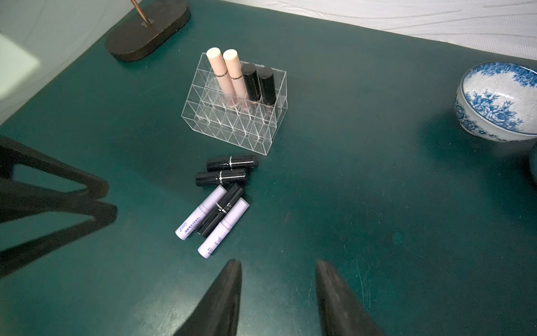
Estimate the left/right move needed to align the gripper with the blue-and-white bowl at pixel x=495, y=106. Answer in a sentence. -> I need to move sideways to line up with the blue-and-white bowl at pixel x=495, y=106, and the move is 13 in right.
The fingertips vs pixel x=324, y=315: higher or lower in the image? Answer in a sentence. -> The fingertips are higher in the image.
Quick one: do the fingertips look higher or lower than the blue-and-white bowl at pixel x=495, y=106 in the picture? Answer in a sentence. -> In the picture, the fingertips appear lower than the blue-and-white bowl at pixel x=495, y=106.
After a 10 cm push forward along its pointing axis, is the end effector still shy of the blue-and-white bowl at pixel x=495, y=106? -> yes
